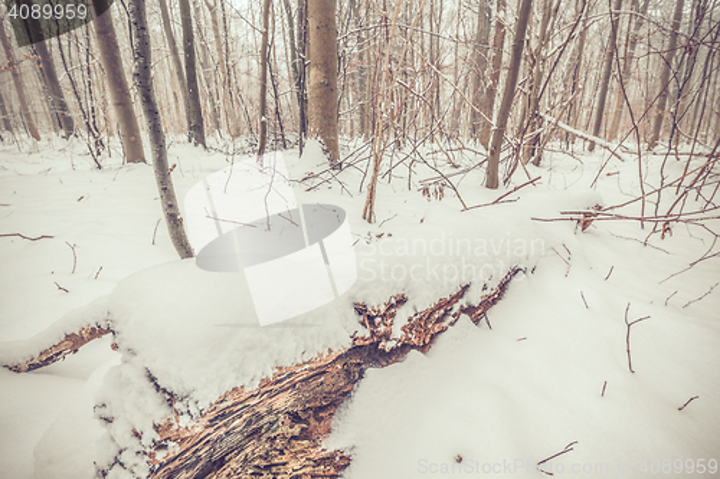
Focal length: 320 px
### Of the fallen log near x=301, y=403 and the thin branch near x=627, y=335, which one is farther from the camera?
the thin branch

### Let's figure out how wide the fallen log near x=301, y=403 is. I need it in mm. No need to be exact. Say it as you would aloud.
three hundred seventy-eight millimetres

